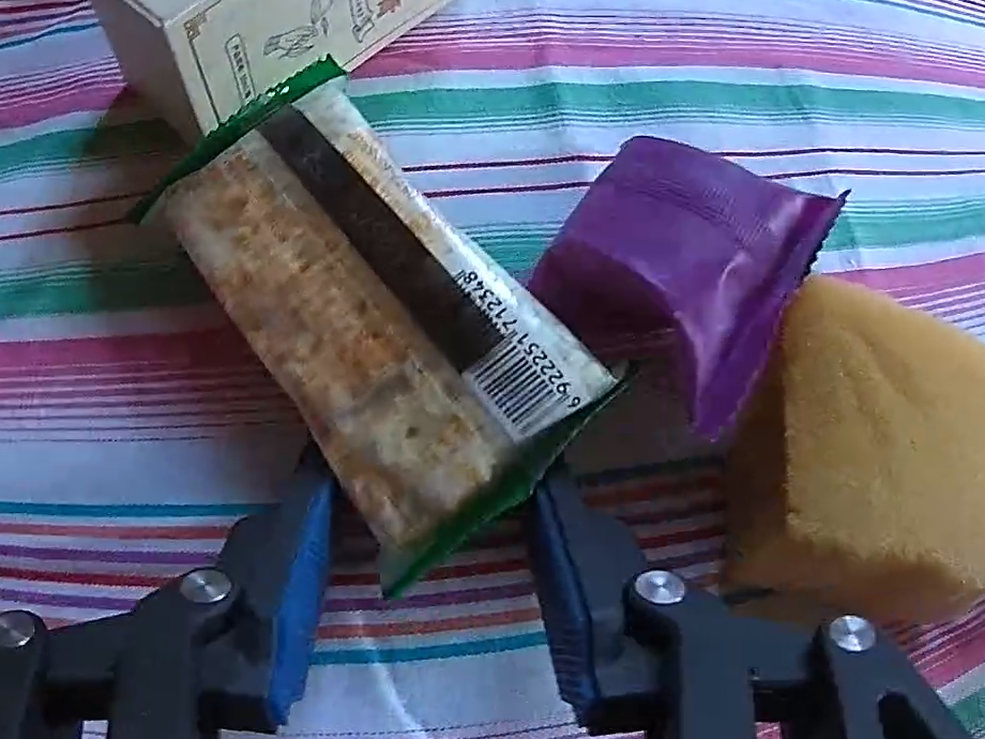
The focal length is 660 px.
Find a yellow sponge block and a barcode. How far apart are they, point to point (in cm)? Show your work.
Yellow sponge block: pixel (869, 486), depth ≈ 9.1 cm
Barcode: pixel (506, 380), depth ≈ 11.0 cm
Offset across the image ≈ 6.6 cm
Depth offset = 11.0 − 9.1 = 1.9 cm
Total distance = √(offset across the image² + depth offset²) = √(6.6² + 1.9²) = 6.9 cm
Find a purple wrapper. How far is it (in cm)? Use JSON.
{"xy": [691, 250], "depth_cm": 11.1}
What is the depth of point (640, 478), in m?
0.126
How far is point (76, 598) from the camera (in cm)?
11.1
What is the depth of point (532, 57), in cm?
17.6
